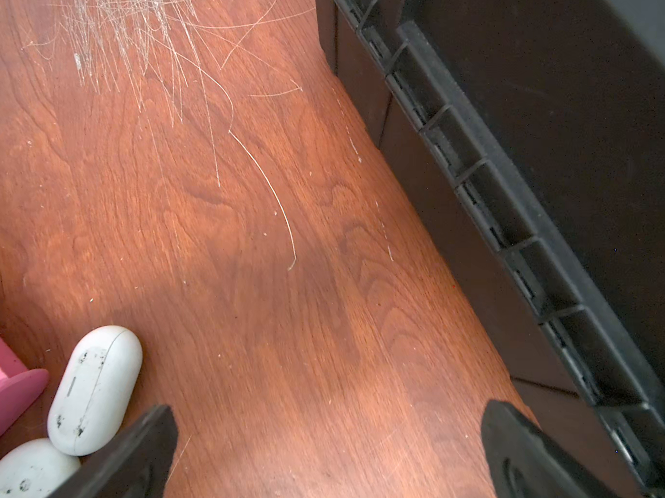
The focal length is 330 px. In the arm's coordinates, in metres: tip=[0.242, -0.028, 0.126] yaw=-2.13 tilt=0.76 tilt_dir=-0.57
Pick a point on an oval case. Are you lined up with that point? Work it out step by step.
Oval case: at (95, 390)
Where the gripper would land if lowered vertically: (333, 383)
Gap right in the image ≈ -0.136 m
Gap up in the image ≈ -0.003 m
Image right, in the arm's axes = (cos(yaw), sin(yaw)) = (cos(-2.13), sin(-2.13)) = (-0.531, -0.848)
Image up, in the arm's axes = (-sin(yaw), cos(yaw)) = (0.848, -0.531)
Move = gap right * image right + gap up * image up = -0.136 * (-0.531, -0.848) + (-0.003) * (0.848, -0.531) = (0.070, 0.117) m
Goal = tip + move = (0.242, -0.028) + (0.070, 0.117) = (0.312, 0.089) m
Length of the move = sqrt(0.070^2 + 0.117^2) = 0.136 m
Lined up (within 0.02 m)? 0.136 >= 0.02, so no
